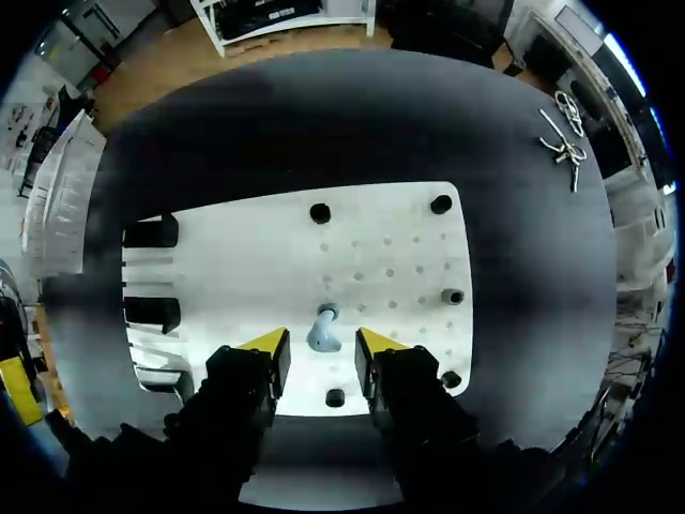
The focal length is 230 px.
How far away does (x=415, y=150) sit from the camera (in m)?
0.156

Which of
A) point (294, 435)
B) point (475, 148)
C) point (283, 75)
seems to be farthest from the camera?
point (283, 75)

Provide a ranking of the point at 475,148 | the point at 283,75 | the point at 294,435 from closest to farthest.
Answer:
1. the point at 294,435
2. the point at 475,148
3. the point at 283,75

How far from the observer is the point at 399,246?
5.51 inches

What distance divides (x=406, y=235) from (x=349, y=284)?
0.048m

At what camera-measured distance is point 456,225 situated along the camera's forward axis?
0.459ft

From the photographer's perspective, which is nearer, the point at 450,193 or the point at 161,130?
the point at 450,193

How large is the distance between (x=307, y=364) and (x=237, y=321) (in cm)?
5.5

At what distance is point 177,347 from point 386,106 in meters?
0.266

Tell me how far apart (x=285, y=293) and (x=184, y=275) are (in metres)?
0.082

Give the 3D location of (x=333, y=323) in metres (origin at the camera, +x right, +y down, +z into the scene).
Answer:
(0.002, 0.046, 0.136)

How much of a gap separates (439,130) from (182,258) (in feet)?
0.765

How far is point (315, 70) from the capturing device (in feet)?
0.571

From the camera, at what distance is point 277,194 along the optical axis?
0.149m

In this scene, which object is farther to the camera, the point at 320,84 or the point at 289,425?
the point at 320,84

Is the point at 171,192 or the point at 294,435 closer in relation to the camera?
the point at 294,435

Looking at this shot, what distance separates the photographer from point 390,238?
141mm

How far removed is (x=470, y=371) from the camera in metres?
0.132

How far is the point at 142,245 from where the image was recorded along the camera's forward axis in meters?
0.134

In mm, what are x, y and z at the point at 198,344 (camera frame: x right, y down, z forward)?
(-99, 71, 139)

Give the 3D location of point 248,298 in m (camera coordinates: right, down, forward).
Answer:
(-0.054, 0.032, 0.141)

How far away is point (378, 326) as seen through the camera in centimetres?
13.4

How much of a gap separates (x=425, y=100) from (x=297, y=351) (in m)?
0.233
